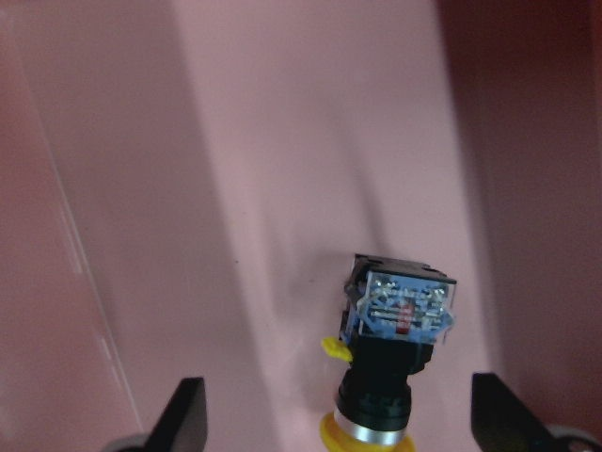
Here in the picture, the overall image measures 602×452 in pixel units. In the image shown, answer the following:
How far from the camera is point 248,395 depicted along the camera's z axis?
0.191m

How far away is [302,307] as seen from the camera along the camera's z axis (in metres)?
0.185

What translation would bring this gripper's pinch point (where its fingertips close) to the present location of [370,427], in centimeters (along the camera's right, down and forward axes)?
(1.3, 1.6, 0.0)

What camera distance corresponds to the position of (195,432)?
13.2cm

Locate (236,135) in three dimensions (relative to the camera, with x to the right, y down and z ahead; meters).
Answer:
(-0.025, -0.036, 0.170)

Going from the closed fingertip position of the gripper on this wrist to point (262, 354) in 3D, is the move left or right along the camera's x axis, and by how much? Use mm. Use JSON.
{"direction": "left", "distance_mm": 29}

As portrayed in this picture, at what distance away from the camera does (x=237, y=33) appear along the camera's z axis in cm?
16.3

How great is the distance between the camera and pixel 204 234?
0.175m

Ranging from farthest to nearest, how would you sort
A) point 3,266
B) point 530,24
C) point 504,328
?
point 504,328 → point 530,24 → point 3,266

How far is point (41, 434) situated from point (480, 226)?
17.6cm

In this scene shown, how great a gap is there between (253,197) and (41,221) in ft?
0.250

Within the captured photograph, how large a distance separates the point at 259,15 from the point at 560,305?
0.176 metres

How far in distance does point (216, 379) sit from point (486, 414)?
10.8 centimetres

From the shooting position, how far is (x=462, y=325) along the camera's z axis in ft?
0.631

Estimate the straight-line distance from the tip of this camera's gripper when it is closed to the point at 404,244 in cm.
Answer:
6.4

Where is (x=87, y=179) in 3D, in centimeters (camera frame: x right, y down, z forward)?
(-8.2, -1.8, 16.7)

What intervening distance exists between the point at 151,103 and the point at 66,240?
6.1 cm

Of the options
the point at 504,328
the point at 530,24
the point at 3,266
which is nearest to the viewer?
the point at 3,266

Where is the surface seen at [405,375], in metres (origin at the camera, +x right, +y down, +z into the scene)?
(0.038, 0.054, 0.161)

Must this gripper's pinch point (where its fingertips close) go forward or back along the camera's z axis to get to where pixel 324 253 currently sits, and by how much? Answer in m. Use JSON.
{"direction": "forward", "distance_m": 0.021}

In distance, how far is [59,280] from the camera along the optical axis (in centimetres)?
15.8

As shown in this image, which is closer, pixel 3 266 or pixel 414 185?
pixel 3 266

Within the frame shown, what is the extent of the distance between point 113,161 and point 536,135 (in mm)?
169

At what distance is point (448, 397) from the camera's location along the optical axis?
199 millimetres

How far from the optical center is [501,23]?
16.9cm

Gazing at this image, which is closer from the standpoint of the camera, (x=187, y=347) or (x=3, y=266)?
(x=3, y=266)

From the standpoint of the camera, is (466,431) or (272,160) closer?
(272,160)
